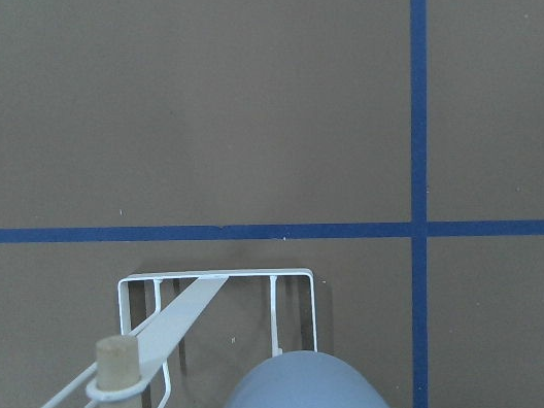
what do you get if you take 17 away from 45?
45 minus 17 is 28.

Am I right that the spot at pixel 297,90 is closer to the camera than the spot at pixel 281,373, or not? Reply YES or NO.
NO

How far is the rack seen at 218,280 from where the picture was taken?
The camera's distance to the rack seen at 218,280 comes out to 12.1 in.

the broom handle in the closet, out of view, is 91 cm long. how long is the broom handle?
the broom handle is 91 cm long.

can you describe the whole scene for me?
it's a plain grey-brown surface with blue lines crossing on it. near the bottom there's a white wire rack with a tan cylinder by it, and a smooth blue-grey rounded object that's partly cut off.

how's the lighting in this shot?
fairly dim and even

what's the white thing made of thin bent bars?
it looks like a white wire rack or stand.

